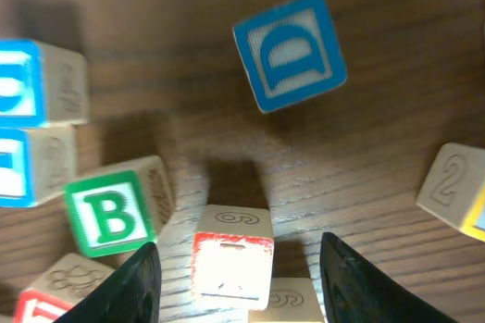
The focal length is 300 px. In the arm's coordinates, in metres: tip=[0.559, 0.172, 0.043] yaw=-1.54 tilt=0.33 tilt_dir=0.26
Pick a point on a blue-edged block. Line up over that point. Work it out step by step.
Blue-edged block: pixel (285, 39)
Where the gripper would land: (234, 245)
Error right in the picture ~ 0.015 m
Error up in the picture ~ 0.072 m
Picture right, in the arm's axes = (cos(yaw), sin(yaw)) = (cos(-1.54), sin(-1.54)) = (0.031, -1.000)
Picture up, in the arm's axes = (-sin(yaw), cos(yaw)) = (1.000, 0.031)
Move = error right * picture right + error up * picture up = 0.015 * (0.031, -1.000) + 0.072 * (1.000, 0.031) = (0.072, -0.013) m
New position = tip + move = (0.559, 0.172) + (0.072, -0.013) = (0.631, 0.159) m
Distance to move = sqrt(0.072**2 + (-0.013)**2) = 0.073 m
Lined up already (within 0.02 m)? 0.073 >= 0.02, so no
